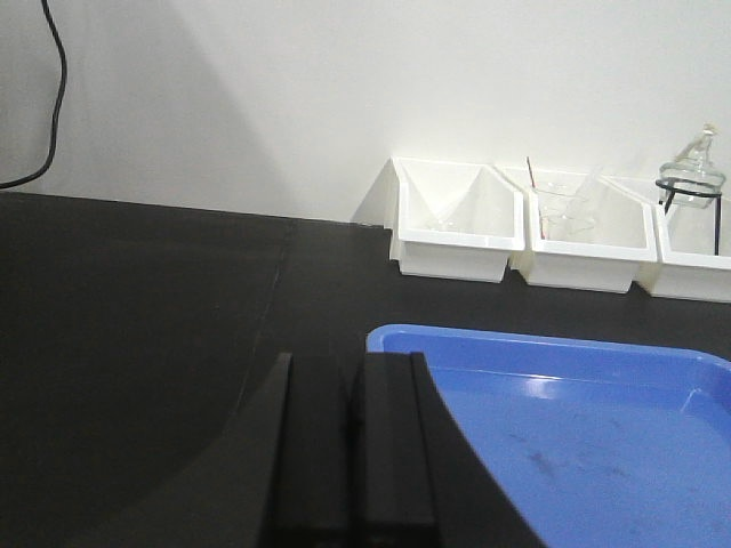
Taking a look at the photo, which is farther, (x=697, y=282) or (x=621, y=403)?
(x=697, y=282)

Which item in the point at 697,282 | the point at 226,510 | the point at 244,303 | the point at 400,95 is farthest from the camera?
the point at 400,95

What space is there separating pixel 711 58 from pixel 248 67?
66.5 centimetres

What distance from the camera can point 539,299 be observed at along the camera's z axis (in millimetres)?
663

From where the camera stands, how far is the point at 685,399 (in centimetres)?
48.5

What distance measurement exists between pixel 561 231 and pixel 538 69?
23.7 cm

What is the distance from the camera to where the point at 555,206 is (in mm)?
847

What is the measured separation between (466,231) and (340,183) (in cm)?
20.5

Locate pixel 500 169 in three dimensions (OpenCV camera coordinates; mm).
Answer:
(222, -122, 840)

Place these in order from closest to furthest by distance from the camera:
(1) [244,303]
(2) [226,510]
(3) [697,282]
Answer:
(2) [226,510] < (1) [244,303] < (3) [697,282]

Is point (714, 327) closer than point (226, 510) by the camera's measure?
No

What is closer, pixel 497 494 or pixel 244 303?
pixel 497 494

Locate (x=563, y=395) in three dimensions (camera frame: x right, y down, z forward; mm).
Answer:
(177, 120, 472)

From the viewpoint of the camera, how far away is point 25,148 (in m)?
0.835

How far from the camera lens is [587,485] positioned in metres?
0.375

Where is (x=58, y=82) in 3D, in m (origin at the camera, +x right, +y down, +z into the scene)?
(-0.415, -0.240, 0.803)

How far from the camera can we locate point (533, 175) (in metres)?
0.854

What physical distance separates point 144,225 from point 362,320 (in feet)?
1.229

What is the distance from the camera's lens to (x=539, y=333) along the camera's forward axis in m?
0.585

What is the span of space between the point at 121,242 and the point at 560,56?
65.1cm

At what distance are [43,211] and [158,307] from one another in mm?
345

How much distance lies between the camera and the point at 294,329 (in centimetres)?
54.2

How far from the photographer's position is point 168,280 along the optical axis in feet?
2.028
